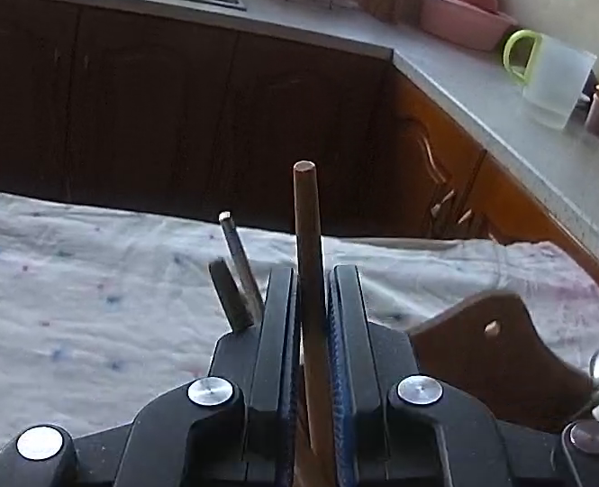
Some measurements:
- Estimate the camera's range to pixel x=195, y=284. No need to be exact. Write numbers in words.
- Forty-five centimetres
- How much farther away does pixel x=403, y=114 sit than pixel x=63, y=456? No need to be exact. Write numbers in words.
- One hundred fourteen centimetres
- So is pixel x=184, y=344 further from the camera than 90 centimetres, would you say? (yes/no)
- No
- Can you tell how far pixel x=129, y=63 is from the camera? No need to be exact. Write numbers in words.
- One hundred nineteen centimetres
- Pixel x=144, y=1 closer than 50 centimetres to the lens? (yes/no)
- No
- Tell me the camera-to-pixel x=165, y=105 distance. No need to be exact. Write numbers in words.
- One hundred twenty-seven centimetres
